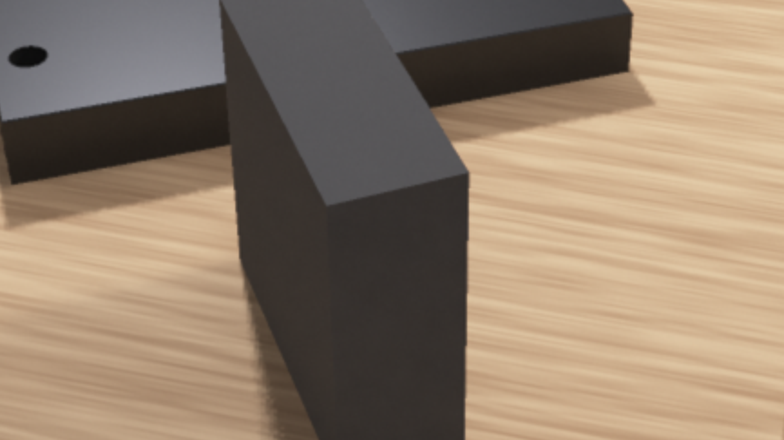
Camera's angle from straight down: 50°
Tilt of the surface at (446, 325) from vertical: 0°
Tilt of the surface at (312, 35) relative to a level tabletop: 0°
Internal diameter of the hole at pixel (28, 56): 0.011 meters
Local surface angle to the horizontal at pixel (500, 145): 0°
